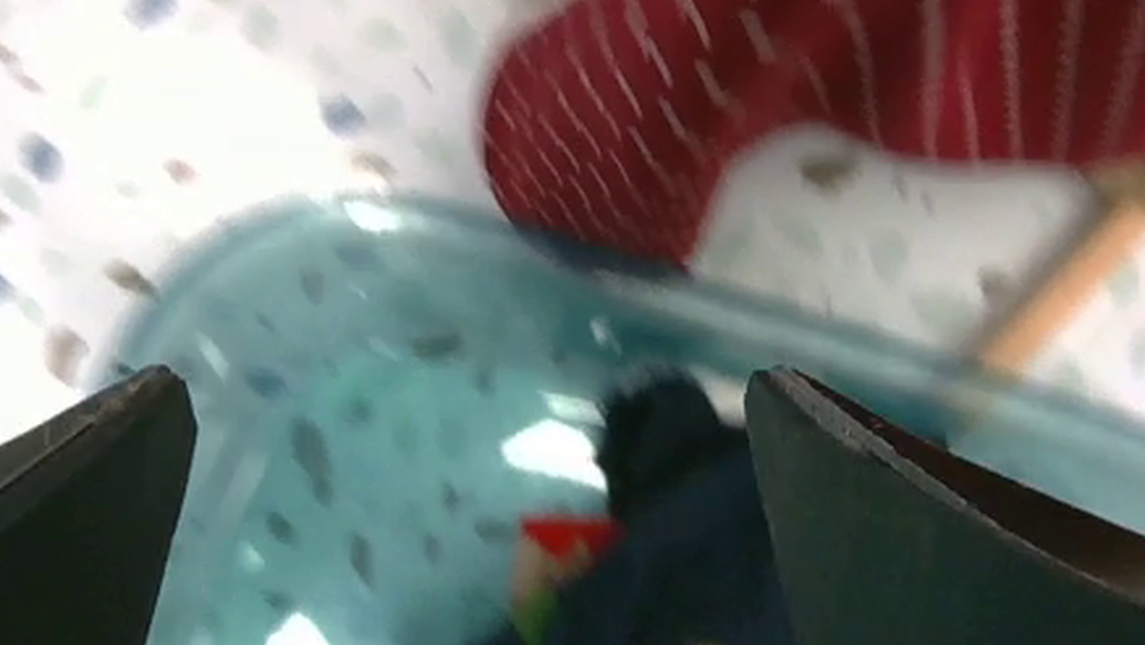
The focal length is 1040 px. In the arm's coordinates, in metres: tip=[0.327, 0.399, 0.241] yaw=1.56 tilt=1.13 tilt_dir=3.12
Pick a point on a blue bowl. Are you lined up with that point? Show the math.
Blue bowl: at (396, 363)
Where the gripper would land if lowered vertically: (457, 474)
Gap right in the picture ≈ -0.022 m
Gap up in the picture ≈ 0.040 m
Picture right, in the arm's axes = (cos(yaw), sin(yaw)) = (cos(1.56), sin(1.56)) = (0.011, 1.000)
Picture up, in the arm's axes = (-sin(yaw), cos(yaw)) = (-1.000, 0.011)
Move = gap right × picture right + gap up × picture up = -0.022 × (0.011, 1.000) + 0.040 × (-1.000, 0.011) = (-0.040, -0.022) m
Target = tip + move = (0.327, 0.399) + (-0.040, -0.022) = (0.287, 0.377) m
Length of the move = √((-0.040)² + (-0.022)²) = 0.046 m
Lined up (within 0.02 m)? 0.046 ≥ 0.02, so no
